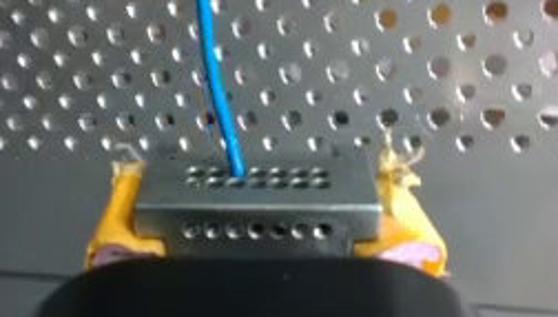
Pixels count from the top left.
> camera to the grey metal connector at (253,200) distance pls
0.113 metres or so.
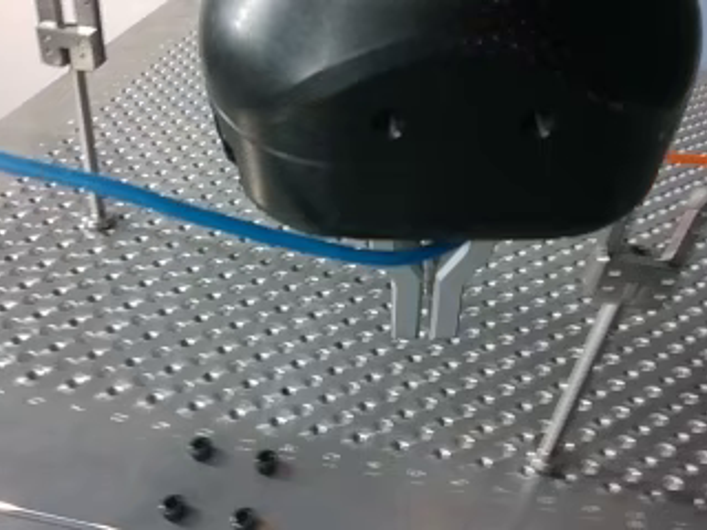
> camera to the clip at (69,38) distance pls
0.354 metres or so.
